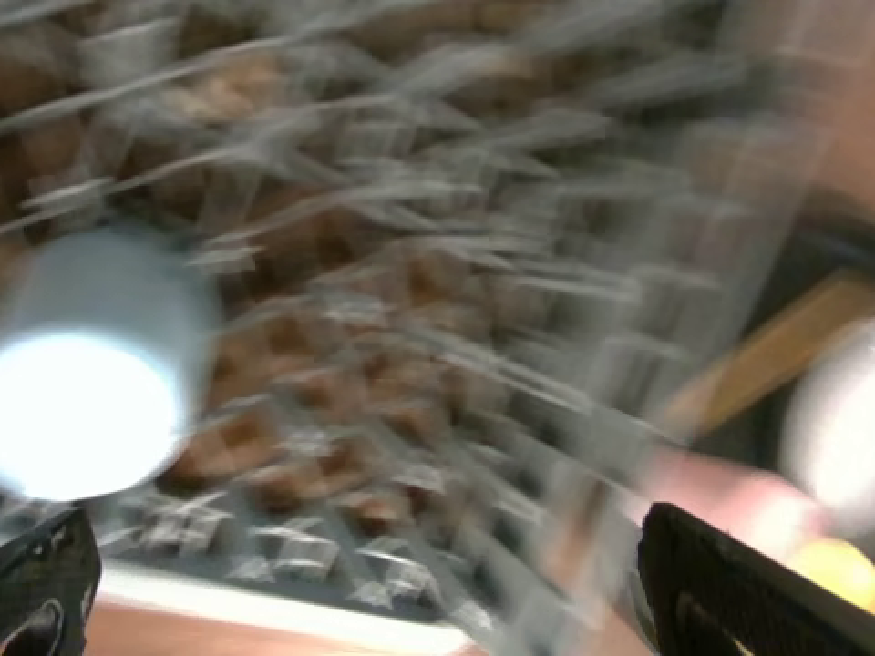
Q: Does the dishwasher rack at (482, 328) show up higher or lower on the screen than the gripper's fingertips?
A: higher
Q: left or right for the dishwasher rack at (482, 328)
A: right
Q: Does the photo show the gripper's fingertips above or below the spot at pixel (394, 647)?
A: above
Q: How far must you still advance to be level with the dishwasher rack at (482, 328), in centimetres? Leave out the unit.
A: 23.1
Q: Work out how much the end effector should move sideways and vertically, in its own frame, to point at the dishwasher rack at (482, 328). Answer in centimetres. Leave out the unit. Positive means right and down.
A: 6.2, 7.6
